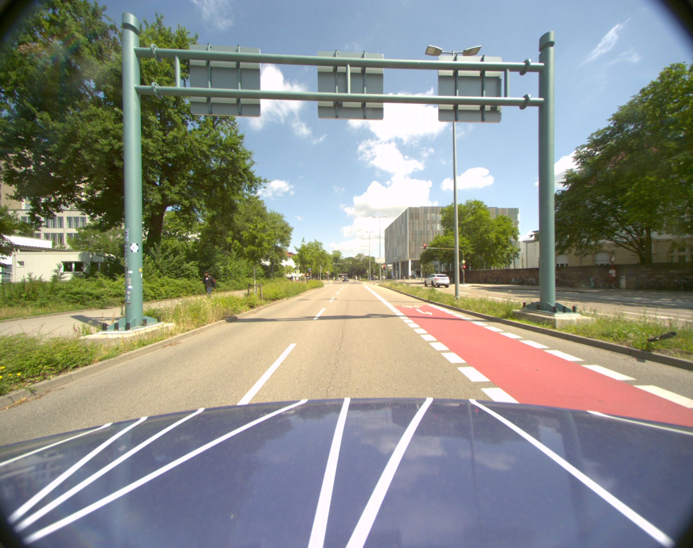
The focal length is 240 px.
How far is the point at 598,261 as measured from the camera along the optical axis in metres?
38.0

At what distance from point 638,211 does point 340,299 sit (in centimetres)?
2346

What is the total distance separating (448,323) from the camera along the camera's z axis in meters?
7.82

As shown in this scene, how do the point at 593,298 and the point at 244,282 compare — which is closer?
the point at 593,298

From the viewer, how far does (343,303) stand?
14156 millimetres

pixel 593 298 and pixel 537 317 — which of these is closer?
pixel 537 317

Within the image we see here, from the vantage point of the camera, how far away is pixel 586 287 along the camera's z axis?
79.1 ft

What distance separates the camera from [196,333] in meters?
7.00

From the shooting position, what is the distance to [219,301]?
30.9 feet

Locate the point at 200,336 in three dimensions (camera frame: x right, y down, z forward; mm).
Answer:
(-4237, 1704, 6979)

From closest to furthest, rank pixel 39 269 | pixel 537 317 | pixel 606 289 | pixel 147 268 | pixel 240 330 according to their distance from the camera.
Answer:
1. pixel 537 317
2. pixel 240 330
3. pixel 147 268
4. pixel 606 289
5. pixel 39 269

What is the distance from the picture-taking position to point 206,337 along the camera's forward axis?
7021 millimetres

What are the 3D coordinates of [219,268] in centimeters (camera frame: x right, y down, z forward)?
(-1010, -62, 1913)

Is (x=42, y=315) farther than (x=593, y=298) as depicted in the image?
No

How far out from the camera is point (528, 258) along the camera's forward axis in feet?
235

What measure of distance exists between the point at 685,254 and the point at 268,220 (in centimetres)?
5465

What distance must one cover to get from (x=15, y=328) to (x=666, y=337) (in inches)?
642

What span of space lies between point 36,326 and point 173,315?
419cm

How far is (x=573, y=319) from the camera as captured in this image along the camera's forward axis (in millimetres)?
5954

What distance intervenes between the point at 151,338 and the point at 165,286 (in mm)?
10796

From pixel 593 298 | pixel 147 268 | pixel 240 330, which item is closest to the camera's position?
pixel 240 330

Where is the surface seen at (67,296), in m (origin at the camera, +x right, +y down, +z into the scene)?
(-11.75, 0.81, 10.19)

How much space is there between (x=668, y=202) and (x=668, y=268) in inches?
320
